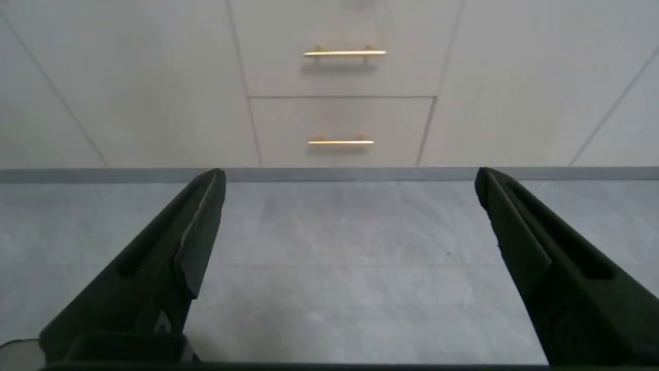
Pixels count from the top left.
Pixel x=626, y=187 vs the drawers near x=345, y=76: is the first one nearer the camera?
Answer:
no
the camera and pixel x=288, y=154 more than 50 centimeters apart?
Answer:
yes
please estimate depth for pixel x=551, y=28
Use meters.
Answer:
0.647 meters
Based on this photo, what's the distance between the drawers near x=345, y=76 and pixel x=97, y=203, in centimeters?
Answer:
72.8 centimeters
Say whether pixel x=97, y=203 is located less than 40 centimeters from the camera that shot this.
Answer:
no
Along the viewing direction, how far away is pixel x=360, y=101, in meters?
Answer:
0.762 meters
